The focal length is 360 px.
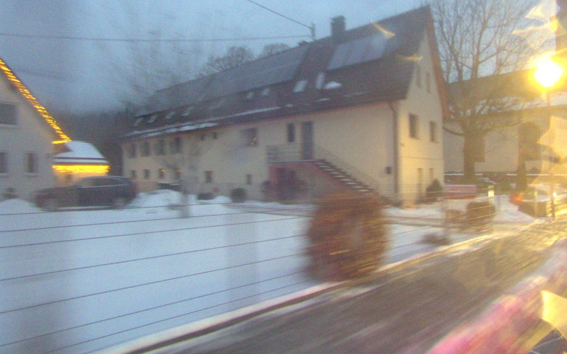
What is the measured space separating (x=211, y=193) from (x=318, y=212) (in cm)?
1643

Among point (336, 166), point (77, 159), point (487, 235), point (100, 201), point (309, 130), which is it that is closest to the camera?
point (487, 235)

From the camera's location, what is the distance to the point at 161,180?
93.3 feet

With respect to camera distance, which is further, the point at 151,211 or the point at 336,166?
the point at 336,166

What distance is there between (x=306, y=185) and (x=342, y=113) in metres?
4.25

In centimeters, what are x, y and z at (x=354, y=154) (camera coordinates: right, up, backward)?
(355, 107, -1840)

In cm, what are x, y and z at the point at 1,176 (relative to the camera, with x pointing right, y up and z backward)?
(-1554, 1, -1849)

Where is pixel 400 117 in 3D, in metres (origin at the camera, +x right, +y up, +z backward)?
(5.36, 2.67, -17.01)

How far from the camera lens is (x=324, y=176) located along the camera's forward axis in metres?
19.5

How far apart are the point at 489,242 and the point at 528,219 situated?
16.6ft

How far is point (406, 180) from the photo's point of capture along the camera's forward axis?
677 inches

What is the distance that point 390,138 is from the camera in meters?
17.3

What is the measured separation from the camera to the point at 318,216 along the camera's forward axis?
4687 millimetres

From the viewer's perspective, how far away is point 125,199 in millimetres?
16764

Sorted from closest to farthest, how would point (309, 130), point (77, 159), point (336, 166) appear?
1. point (336, 166)
2. point (309, 130)
3. point (77, 159)

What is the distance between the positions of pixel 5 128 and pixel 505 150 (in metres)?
50.7

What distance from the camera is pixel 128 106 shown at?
9642 mm

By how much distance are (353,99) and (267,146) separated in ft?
20.2

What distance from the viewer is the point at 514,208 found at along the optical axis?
14.8m

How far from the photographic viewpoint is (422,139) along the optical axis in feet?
63.5

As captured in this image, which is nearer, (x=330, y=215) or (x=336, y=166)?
(x=330, y=215)

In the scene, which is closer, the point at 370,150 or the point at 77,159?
the point at 370,150

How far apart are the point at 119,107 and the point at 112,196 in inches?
317
